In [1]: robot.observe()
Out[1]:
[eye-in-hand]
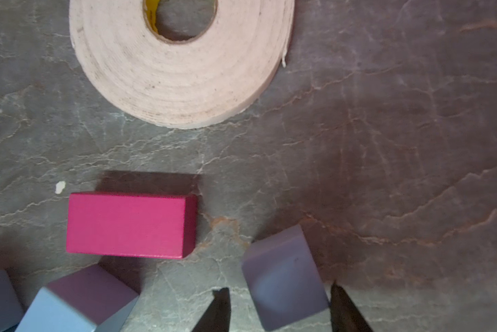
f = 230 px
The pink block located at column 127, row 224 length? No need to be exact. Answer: 6cm
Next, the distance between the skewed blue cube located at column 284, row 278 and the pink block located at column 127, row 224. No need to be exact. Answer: 8cm
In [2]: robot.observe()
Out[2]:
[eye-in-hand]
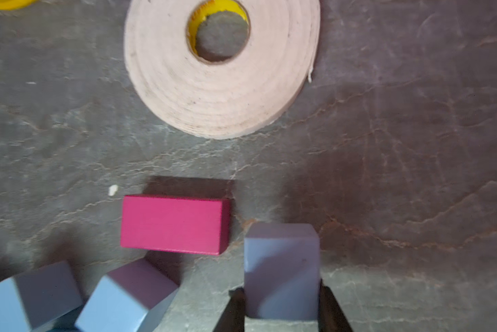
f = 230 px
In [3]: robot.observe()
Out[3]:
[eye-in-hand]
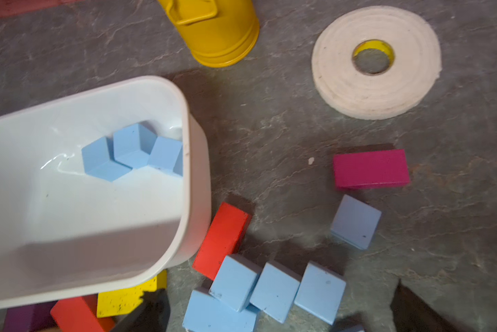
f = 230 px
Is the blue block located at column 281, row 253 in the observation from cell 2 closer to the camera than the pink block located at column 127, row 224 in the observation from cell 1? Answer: Yes
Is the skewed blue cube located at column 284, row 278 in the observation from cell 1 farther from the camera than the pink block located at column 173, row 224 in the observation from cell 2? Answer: No
